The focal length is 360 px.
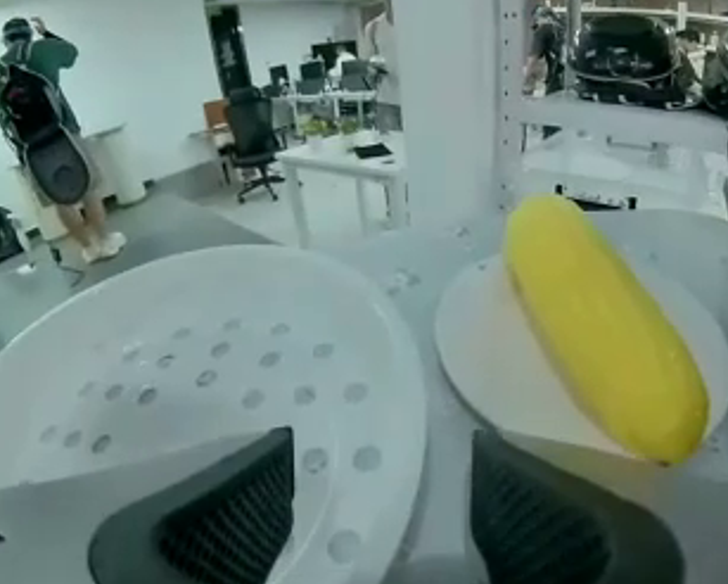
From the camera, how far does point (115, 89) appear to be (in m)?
2.841

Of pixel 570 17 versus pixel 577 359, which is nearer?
pixel 577 359

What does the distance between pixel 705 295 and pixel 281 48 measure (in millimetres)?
6768

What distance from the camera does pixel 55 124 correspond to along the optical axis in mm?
1575

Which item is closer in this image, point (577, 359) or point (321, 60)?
point (577, 359)

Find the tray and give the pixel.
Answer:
(181, 369)

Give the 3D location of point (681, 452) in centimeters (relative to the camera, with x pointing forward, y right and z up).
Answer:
(9.6, 11.2, -6.0)

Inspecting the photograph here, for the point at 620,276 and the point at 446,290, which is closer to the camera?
the point at 620,276

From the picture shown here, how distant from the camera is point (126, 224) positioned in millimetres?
2720

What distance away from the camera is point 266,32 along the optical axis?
4.988m

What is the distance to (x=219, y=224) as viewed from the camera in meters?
2.481

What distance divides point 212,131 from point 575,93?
12.362 ft

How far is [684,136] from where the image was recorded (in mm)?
530

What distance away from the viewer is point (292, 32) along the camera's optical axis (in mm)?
5232

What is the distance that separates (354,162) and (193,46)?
10.951 ft

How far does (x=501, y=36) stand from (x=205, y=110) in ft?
12.829

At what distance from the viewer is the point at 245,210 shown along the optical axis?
131.56 inches

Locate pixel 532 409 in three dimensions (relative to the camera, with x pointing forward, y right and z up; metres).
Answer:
(0.137, 0.069, -0.049)
